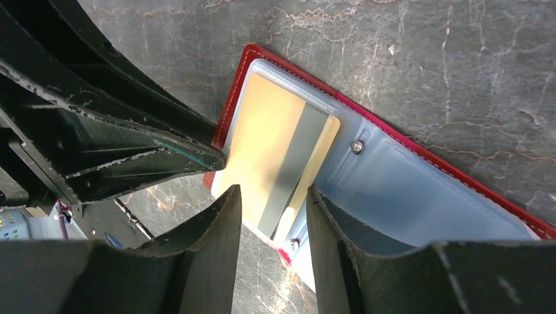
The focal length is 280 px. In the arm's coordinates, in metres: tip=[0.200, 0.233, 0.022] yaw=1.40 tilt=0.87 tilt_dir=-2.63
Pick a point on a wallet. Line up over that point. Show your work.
Wallet: at (397, 188)
Going straight down, the gripper lands at: (281, 186)
Gap right in the image ~ 0.058 m
Gap up in the image ~ 0.009 m
Image right, in the arm's axes = (cos(yaw), sin(yaw)) = (cos(1.40), sin(1.40)) = (0.170, 0.985)
Image up, in the arm's axes = (-sin(yaw), cos(yaw)) = (-0.985, 0.170)
Move = gap right * image right + gap up * image up = 0.058 * (0.170, 0.985) + 0.009 * (-0.985, 0.170) = (0.001, 0.059) m
New position = tip + move = (0.200, 0.233) + (0.001, 0.059) = (0.201, 0.292) m
Length of the move = sqrt(0.001**2 + 0.059**2) = 0.059 m
Lined up already (within 0.02 m)? 0.059 >= 0.02, so no
